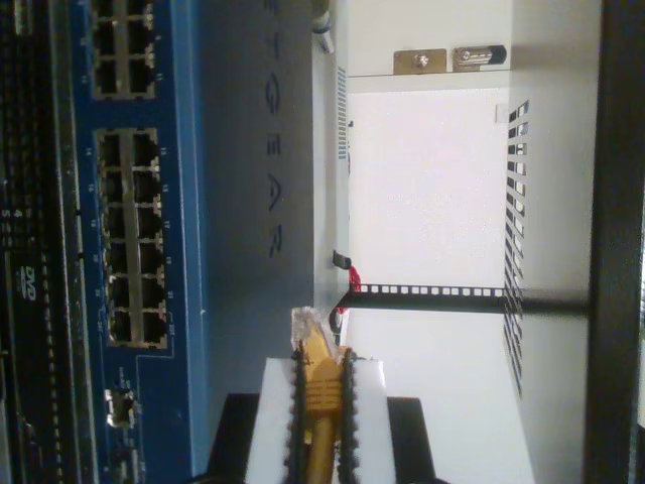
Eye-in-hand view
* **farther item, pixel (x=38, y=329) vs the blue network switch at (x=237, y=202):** the blue network switch at (x=237, y=202)
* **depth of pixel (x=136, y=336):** 248 mm
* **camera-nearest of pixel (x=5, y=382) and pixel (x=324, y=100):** pixel (x=5, y=382)
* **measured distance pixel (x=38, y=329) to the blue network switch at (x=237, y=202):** 101 mm
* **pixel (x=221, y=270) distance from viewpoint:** 276 mm
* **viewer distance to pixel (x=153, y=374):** 249 mm
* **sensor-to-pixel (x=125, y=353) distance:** 250 mm
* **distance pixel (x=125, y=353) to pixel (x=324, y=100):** 459 mm
